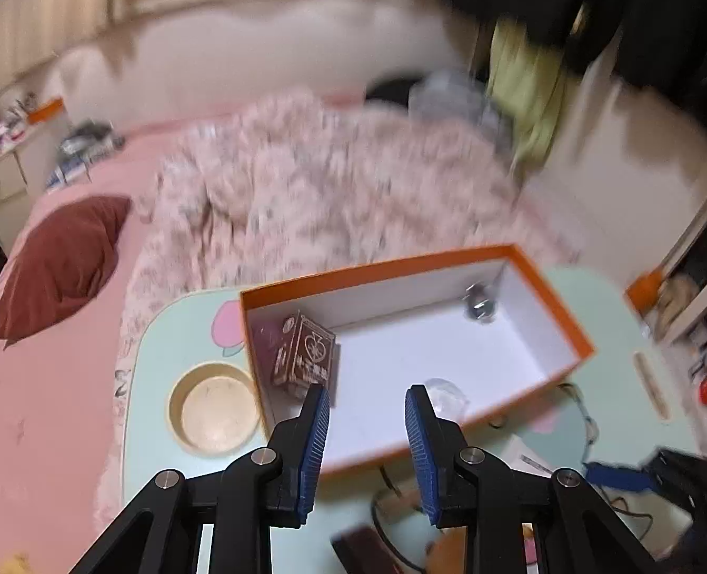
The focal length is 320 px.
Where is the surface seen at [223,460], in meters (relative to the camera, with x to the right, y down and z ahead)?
(-0.092, 0.119, 0.189)

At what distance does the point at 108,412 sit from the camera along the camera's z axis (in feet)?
1.324

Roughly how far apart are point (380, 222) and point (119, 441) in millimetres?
657

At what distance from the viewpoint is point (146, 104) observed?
1.017 m

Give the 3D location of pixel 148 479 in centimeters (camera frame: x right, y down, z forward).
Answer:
(-15.1, 13.4, 16.7)

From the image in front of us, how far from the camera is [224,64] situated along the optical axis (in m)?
1.008

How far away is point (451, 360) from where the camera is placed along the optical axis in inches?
10.12

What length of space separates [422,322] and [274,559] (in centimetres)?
22.5

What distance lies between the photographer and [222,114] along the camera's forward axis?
116.9 centimetres

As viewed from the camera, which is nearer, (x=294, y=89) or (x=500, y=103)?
(x=500, y=103)

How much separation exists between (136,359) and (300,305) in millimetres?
160

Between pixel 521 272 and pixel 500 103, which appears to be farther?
pixel 500 103

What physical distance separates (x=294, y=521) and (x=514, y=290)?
0.281 meters

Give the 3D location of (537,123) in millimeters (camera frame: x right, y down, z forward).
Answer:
(580, -537, 818)

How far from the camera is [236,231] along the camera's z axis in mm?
679

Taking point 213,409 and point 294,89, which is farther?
point 294,89

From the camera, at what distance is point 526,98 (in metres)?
0.782

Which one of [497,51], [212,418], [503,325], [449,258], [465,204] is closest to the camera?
[212,418]

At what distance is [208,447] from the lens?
19.6cm

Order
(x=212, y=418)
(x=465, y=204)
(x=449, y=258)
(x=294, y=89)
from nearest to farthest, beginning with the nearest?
(x=212, y=418)
(x=449, y=258)
(x=465, y=204)
(x=294, y=89)

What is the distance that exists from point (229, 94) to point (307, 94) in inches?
15.84

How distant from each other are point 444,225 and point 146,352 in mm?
624

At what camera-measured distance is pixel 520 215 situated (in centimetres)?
72.2
